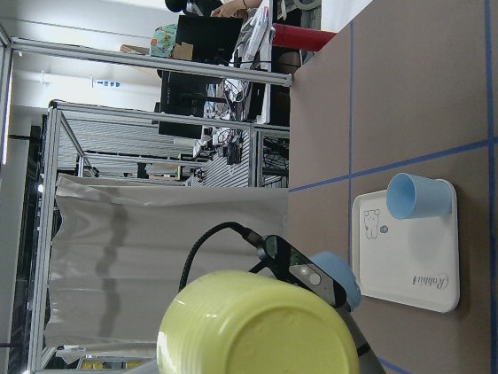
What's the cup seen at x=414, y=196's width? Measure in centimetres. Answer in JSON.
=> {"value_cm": 6.5}
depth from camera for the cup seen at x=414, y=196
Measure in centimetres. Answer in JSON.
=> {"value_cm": 67.2}
